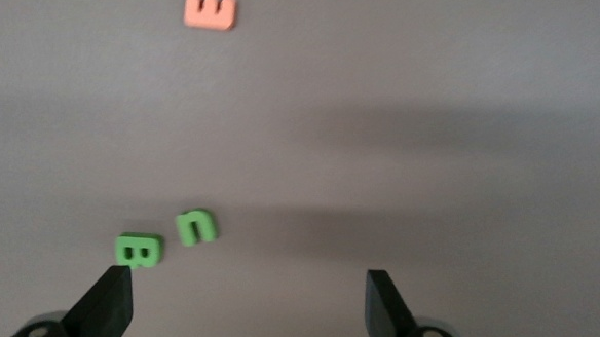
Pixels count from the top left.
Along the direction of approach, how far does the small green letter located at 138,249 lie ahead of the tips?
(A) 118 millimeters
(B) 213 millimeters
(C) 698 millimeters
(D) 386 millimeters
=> (A)
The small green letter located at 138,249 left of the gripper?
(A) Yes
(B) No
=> (A)
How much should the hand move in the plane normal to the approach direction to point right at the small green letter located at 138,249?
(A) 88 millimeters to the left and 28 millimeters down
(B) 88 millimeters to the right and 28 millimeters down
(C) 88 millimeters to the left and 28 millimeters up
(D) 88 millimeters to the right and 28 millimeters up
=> (A)
